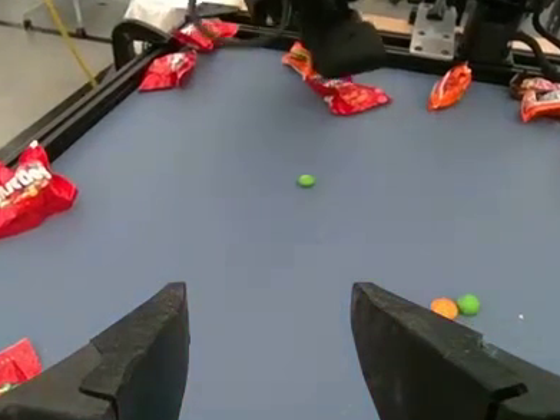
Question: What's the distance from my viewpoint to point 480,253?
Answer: 0.356 m

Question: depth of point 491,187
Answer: 0.419 m

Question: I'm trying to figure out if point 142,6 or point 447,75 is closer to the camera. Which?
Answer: Point 447,75

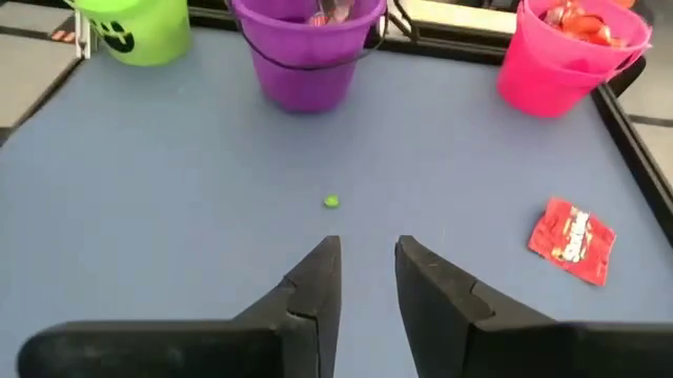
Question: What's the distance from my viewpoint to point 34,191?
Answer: 0.331 m

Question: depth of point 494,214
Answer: 0.370 m

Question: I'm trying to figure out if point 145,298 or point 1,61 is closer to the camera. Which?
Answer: Point 145,298

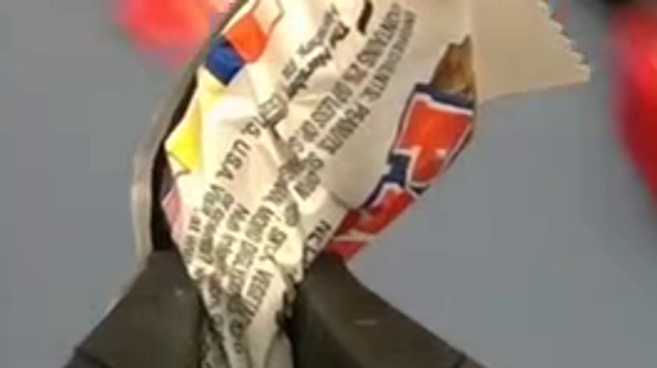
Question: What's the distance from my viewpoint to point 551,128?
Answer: 0.292 m

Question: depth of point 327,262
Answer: 0.102 m

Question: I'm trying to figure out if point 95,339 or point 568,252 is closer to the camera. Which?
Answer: Point 95,339

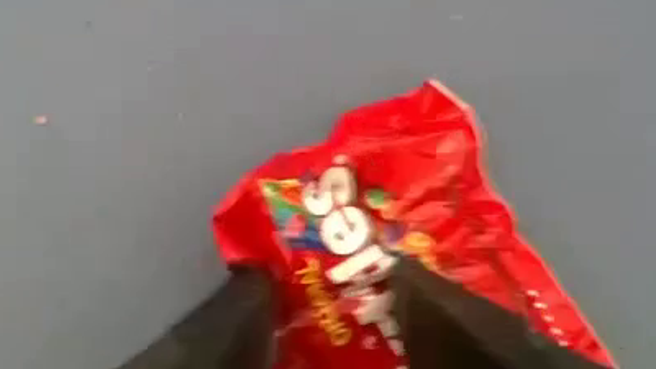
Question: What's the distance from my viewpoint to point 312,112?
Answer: 0.117 m

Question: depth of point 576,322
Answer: 0.106 m

